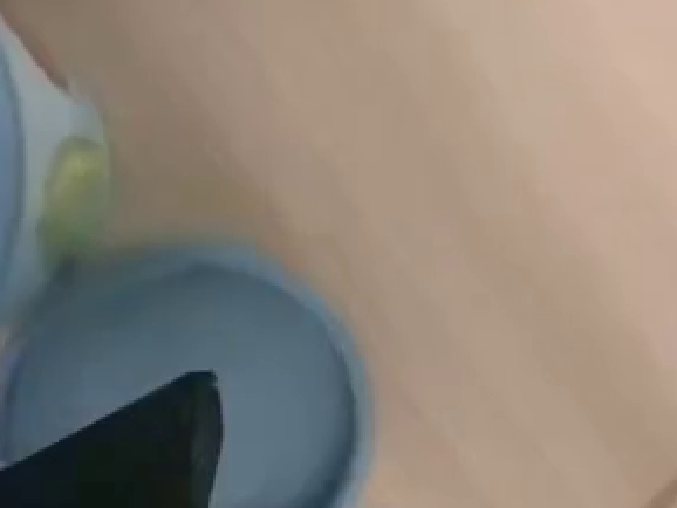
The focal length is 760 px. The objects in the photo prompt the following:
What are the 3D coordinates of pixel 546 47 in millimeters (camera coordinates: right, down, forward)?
(49, -48, 175)

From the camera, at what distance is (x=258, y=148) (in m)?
0.166

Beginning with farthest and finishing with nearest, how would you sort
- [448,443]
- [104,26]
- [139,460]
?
[448,443] > [104,26] > [139,460]

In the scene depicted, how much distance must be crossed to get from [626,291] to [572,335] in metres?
0.018

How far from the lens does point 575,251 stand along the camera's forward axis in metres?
0.182

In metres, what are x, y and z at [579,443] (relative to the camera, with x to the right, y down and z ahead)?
(0.061, 0.048, 0.187)

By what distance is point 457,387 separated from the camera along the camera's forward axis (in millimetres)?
180

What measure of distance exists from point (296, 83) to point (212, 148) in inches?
0.90

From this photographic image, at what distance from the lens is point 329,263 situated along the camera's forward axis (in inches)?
6.75

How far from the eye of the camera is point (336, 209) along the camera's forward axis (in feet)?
0.559

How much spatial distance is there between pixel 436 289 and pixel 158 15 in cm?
8.4

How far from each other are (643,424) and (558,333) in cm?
3.6

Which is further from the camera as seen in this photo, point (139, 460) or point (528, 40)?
point (528, 40)

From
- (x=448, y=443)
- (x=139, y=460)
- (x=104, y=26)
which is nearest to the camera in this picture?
(x=139, y=460)

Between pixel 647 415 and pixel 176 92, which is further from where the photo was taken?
pixel 647 415

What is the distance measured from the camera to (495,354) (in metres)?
0.181

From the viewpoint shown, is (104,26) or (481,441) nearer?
(104,26)

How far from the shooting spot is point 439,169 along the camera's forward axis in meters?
0.174

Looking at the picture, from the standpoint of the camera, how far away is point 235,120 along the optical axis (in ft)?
0.541

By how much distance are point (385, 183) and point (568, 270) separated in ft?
0.166

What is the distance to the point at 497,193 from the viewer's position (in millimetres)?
177

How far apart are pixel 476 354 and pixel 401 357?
0.019 metres

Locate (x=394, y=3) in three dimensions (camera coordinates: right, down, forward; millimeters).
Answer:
(13, -55, 168)
